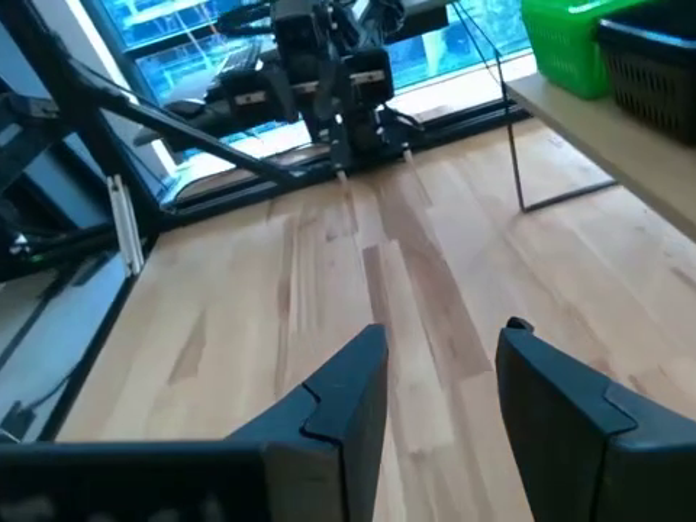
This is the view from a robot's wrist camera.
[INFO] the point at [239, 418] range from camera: 413 millimeters
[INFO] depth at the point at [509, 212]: 530 millimeters
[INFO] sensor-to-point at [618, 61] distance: 294 millimeters
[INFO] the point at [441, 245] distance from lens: 520 millimeters
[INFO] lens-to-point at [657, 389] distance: 305 millimeters
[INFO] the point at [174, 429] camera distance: 428 millimeters
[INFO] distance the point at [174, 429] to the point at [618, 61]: 452 millimeters
